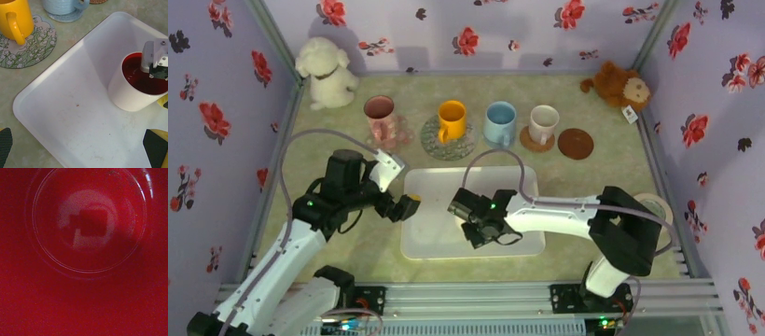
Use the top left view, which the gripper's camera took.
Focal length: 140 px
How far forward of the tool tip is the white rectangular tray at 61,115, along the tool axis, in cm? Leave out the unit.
12.9
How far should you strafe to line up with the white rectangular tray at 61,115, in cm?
left: 3.0
